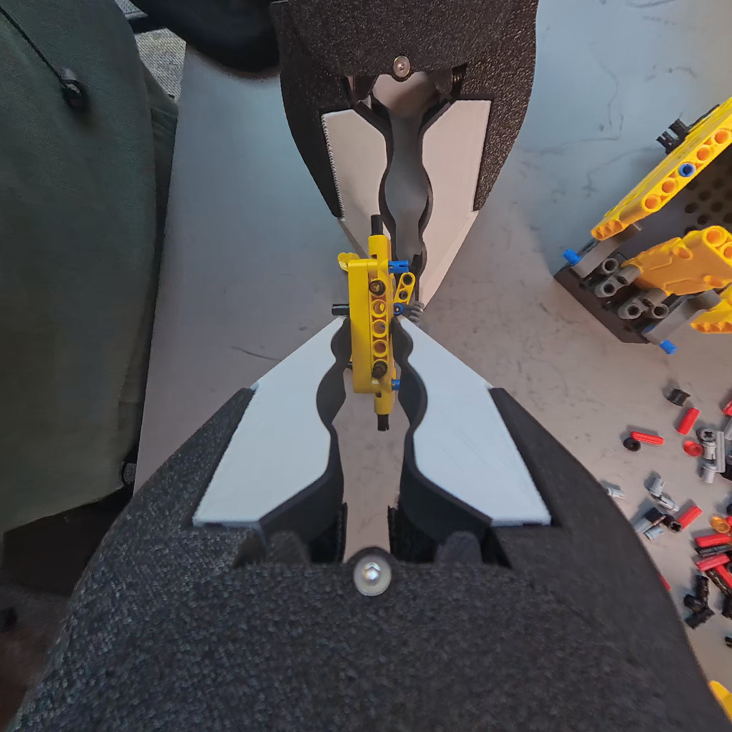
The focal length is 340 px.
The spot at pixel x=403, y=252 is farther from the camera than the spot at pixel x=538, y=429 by 136 mm.
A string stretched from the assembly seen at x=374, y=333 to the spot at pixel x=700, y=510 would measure 220 mm.
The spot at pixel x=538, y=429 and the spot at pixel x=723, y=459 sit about 199 mm from each other.
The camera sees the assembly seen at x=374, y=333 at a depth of 137 mm.
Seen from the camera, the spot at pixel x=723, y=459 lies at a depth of 191 mm.
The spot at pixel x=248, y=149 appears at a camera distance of 229 mm.
